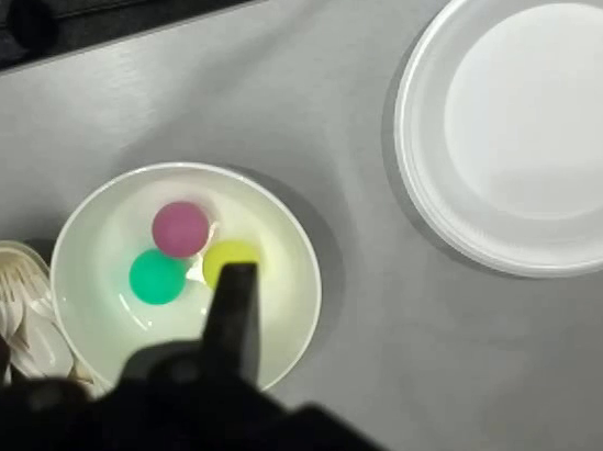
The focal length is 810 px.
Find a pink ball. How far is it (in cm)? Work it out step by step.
Position in the image: (181, 229)
Edges: (152, 229), (211, 229)
Size in pixels = 211 - 152 = 59 px
Real size ≈ 4.0 cm
Depth = focal length × real size / size in pixels = 810 × 4.0 / 59 = 54.9 cm
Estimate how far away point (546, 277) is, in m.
0.573
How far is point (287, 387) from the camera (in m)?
0.629
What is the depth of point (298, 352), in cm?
54.1
